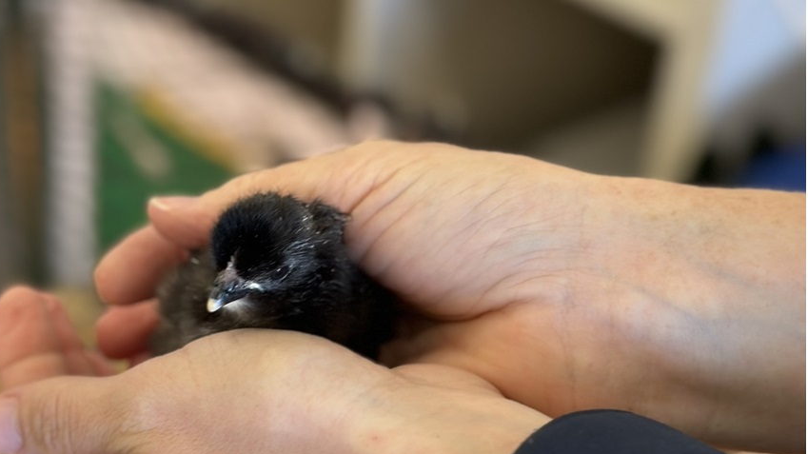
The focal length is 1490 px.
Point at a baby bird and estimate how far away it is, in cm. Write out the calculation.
Position in the image: (276, 279)
Opposite edges: (163, 281), (387, 290)
Size in pixels = √((387 - 163)² + (290 - 281)²) = 224 px
Actual size ≈ 6.3 cm
Distance = focal length · actual size / size in pixels = 1490 · 6.3 / 224 = 41.9 cm
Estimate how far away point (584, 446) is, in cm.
31.9
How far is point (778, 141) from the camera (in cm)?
61.5
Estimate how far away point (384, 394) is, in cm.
36.7
